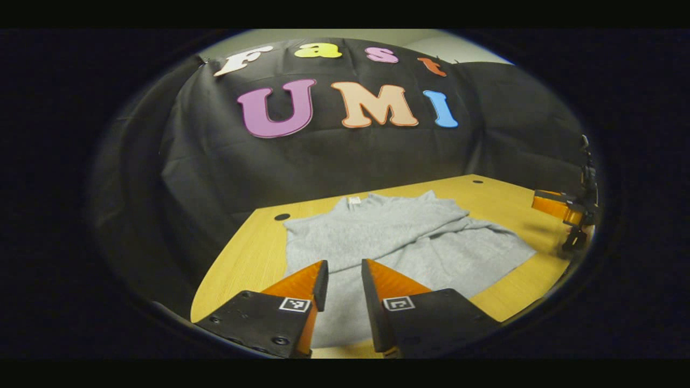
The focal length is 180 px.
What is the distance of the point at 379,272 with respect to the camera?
11.2cm

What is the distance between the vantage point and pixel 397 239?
11.24 inches

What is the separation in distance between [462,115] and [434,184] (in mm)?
504

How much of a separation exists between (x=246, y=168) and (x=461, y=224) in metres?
0.70

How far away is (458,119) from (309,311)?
3.345 ft

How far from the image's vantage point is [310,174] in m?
0.64

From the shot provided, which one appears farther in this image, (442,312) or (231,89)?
(231,89)

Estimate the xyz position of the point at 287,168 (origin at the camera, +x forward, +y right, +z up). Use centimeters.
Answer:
(61.1, -21.6, 12.1)

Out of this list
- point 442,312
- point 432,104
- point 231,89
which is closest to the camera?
point 442,312

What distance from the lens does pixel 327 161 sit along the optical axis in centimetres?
63.8

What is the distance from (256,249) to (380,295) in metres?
0.36

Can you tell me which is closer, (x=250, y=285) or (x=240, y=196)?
(x=250, y=285)

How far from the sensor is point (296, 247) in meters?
0.32

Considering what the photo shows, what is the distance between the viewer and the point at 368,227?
13.19 inches

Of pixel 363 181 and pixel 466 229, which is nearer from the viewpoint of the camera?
pixel 466 229

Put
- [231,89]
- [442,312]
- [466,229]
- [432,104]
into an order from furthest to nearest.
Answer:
[432,104] → [231,89] → [466,229] → [442,312]

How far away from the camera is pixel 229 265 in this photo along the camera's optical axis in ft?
0.92

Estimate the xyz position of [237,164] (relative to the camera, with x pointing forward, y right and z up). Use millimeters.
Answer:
(552, -404, 144)

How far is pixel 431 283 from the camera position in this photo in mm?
191

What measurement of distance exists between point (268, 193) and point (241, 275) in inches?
16.76

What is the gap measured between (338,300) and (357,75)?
81.6 cm

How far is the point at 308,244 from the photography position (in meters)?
0.32

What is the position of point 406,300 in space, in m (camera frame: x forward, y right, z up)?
(0.067, 0.030, -0.058)
